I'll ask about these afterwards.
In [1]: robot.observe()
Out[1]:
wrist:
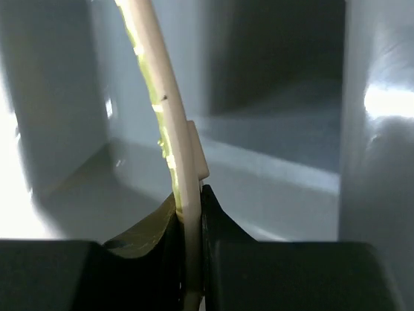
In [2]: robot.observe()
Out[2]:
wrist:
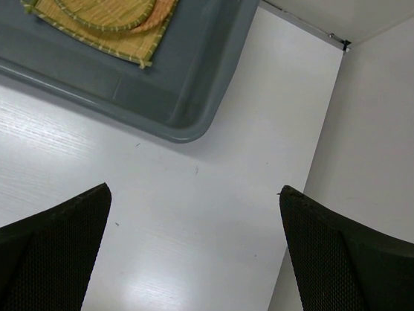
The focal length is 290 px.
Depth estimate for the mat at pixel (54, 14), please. about 478 millimeters
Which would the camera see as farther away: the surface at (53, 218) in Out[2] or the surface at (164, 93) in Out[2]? the surface at (164, 93) in Out[2]
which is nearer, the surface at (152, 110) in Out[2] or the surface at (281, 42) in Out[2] the surface at (152, 110) in Out[2]
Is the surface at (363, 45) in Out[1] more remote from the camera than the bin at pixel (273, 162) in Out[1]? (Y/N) N
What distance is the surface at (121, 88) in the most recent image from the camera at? about 516 millimeters
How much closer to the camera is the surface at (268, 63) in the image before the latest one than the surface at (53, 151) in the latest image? 256 millimeters
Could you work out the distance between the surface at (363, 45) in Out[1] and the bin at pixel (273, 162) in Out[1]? about 112 millimeters
